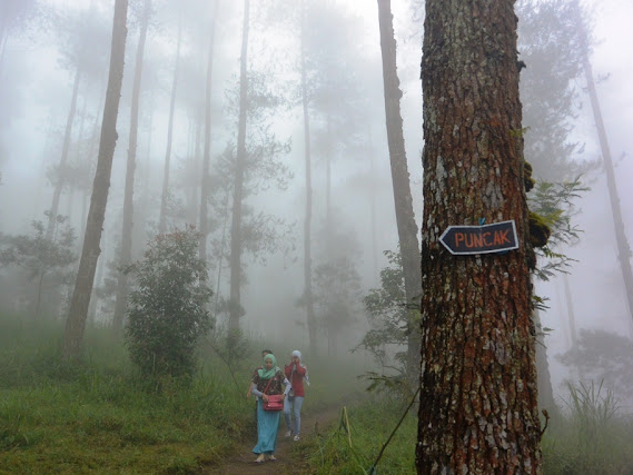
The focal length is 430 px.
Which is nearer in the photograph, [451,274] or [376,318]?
[451,274]

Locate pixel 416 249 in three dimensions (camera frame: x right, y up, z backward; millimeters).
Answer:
(2049, -253, -8892)

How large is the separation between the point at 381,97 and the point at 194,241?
27.1 meters

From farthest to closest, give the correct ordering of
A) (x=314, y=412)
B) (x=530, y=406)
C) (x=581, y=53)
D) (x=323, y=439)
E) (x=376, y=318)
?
(x=376, y=318) > (x=581, y=53) > (x=314, y=412) > (x=323, y=439) > (x=530, y=406)

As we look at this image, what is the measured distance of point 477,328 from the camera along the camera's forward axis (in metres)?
2.21

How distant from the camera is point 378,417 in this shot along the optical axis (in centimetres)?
842

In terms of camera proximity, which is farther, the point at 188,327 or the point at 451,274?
the point at 188,327

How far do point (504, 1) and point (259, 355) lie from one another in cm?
1727

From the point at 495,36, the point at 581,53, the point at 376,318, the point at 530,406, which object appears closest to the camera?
the point at 530,406

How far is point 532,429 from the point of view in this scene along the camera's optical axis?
2.11m

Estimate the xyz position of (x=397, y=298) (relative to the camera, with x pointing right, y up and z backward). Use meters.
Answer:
(2.54, -1.93, -13.59)

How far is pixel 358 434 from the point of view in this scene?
22.8ft

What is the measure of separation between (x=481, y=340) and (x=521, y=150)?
1.16 m

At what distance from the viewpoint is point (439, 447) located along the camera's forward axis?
7.02 ft

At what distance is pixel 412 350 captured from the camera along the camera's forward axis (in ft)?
26.8

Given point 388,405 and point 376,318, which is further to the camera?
point 376,318

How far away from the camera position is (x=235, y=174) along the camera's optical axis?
22687 millimetres

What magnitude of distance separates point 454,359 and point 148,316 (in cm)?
805

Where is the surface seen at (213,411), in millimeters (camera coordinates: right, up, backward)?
(-1907, -3191, -7815)

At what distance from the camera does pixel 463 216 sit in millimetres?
2402

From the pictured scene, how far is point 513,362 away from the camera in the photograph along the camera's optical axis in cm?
217

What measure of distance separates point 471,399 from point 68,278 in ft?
65.4

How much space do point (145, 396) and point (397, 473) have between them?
497cm
